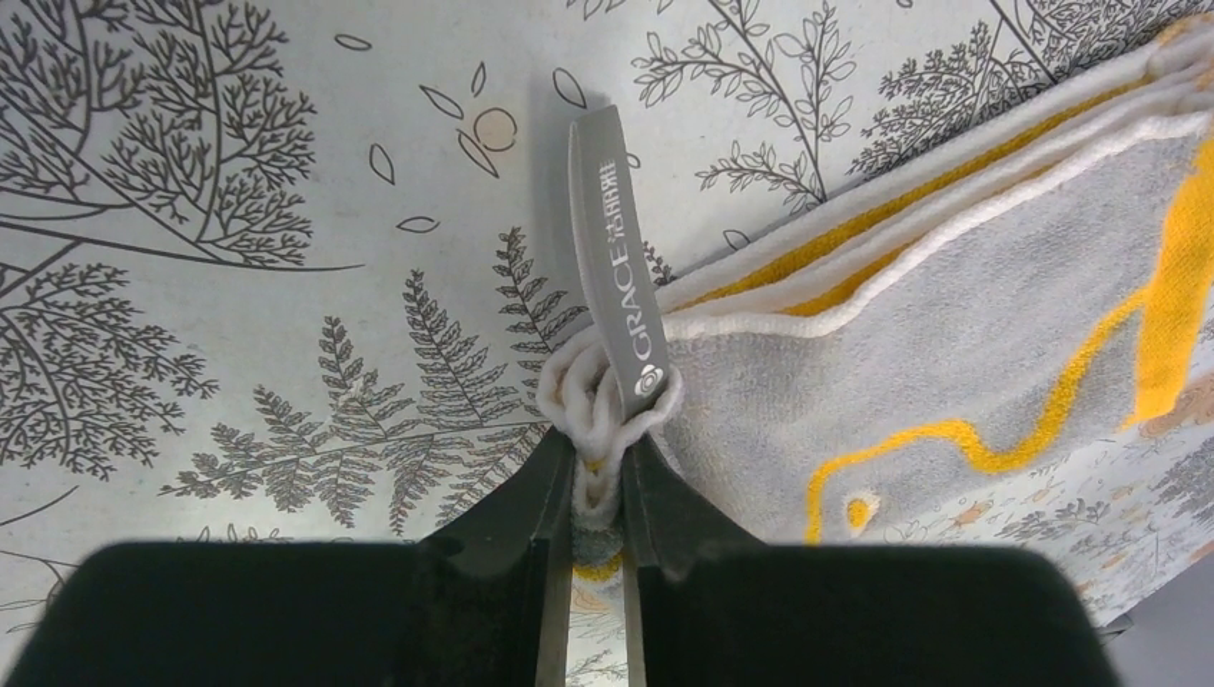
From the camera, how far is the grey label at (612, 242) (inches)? The range from the camera to the grey label at (612, 242) is 4.6 inches.
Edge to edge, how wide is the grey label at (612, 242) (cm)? Side to side, the width of the grey label at (612, 242) is about 1.4 centimeters.
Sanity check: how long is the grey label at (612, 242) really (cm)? Along its longest axis, the grey label at (612, 242) measures 5.8 centimeters.
